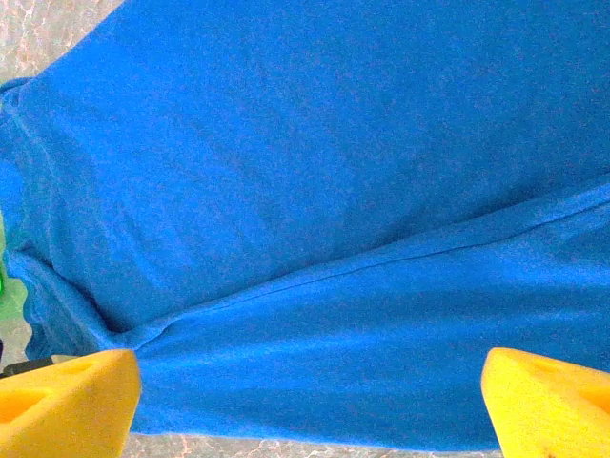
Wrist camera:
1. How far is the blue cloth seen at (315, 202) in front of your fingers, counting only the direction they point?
13.3cm
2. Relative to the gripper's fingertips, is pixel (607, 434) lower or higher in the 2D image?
lower
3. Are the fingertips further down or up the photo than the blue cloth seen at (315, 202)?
down
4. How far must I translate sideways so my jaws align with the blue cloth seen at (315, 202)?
0.3cm right
